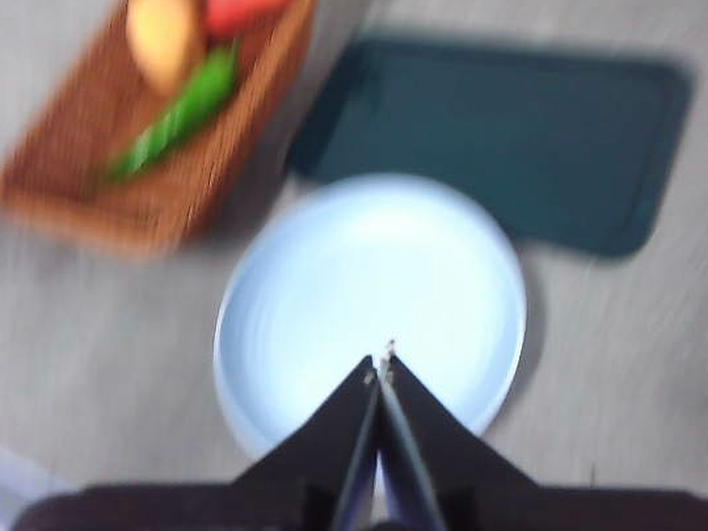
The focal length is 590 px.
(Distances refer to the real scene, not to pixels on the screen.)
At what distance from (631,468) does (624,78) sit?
0.849ft

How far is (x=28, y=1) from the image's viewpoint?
705 mm

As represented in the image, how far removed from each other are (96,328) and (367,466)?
1.346ft

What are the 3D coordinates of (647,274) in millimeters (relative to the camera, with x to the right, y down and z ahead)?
(174, 5, 346)

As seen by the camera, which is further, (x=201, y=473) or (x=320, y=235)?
(x=320, y=235)

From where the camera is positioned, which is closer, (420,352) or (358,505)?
(358,505)

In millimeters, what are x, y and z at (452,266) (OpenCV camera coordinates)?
(66, 1, 389)

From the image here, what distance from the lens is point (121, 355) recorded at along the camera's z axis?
444mm

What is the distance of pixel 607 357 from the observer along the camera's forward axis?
1.096 ft

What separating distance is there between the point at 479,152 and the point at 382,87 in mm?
106

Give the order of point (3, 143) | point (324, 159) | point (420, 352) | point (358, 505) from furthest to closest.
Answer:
point (3, 143), point (324, 159), point (420, 352), point (358, 505)

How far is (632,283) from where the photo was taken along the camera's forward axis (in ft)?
1.136

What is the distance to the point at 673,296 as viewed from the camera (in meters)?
0.336

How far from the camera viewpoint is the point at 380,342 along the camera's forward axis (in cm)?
38.3

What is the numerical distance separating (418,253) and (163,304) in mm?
198

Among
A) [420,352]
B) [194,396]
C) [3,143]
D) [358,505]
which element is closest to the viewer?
[358,505]

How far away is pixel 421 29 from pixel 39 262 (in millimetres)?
374

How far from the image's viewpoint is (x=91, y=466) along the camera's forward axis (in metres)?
0.412

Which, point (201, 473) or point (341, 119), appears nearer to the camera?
point (201, 473)

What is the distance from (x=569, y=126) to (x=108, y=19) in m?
0.390

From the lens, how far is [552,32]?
44.2 cm

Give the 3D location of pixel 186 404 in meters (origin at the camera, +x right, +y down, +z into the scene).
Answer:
(-0.113, 0.095, 0.410)

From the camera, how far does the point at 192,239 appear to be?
1.543ft
